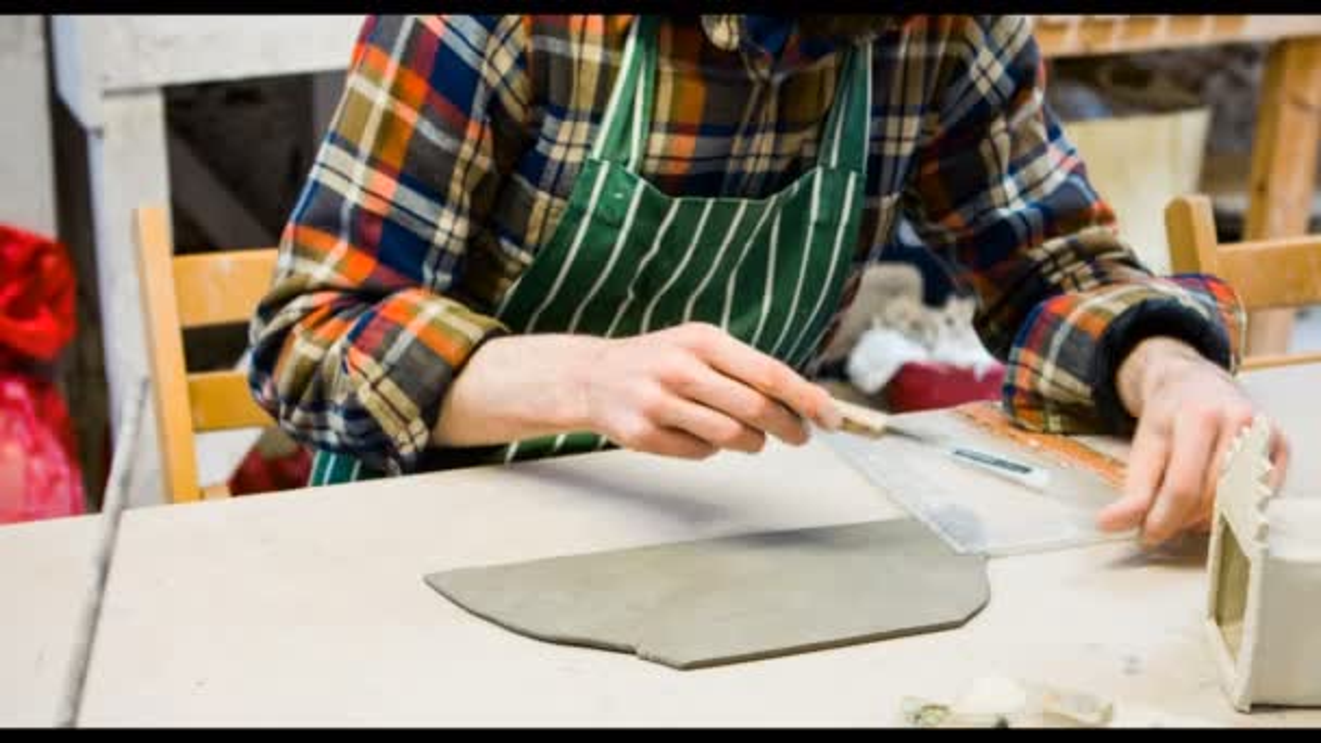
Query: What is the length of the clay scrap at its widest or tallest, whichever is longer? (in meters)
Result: 0.29
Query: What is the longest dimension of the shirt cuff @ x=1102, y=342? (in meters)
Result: 0.16
